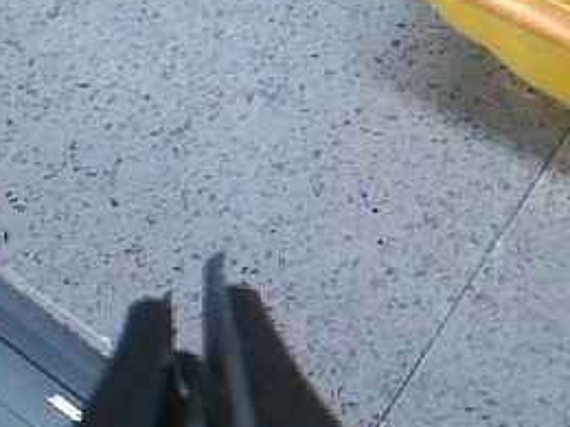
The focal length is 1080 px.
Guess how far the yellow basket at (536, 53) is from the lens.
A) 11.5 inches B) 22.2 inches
A) 11.5 inches
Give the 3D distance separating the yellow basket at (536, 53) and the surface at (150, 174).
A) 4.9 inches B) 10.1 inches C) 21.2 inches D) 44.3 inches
A) 4.9 inches
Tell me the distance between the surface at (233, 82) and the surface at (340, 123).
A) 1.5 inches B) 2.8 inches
A) 1.5 inches
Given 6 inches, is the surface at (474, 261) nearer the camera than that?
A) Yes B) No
B) No
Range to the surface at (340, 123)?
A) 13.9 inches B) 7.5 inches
A) 13.9 inches
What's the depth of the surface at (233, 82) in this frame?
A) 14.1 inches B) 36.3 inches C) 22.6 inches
A) 14.1 inches
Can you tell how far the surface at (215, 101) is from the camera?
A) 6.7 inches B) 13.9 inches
B) 13.9 inches
